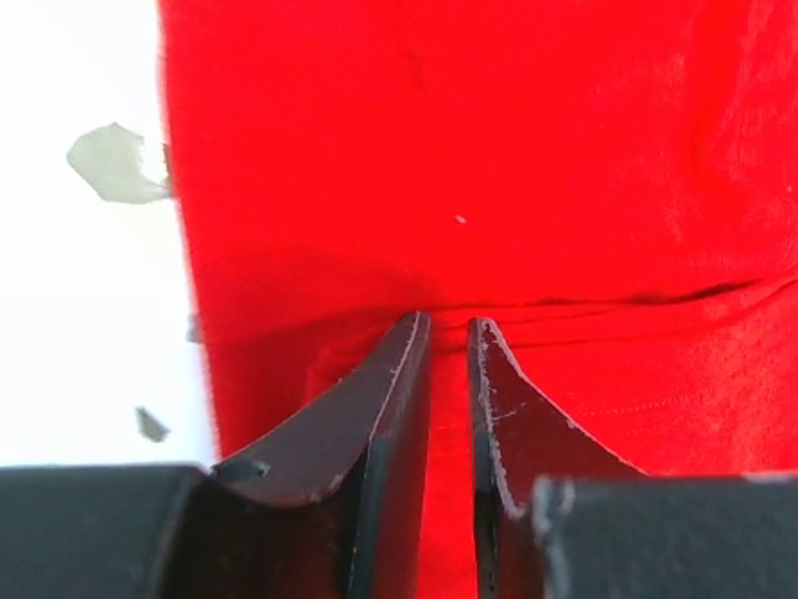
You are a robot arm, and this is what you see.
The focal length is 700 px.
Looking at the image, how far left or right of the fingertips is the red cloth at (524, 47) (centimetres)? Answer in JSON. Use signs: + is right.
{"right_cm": 1.8}
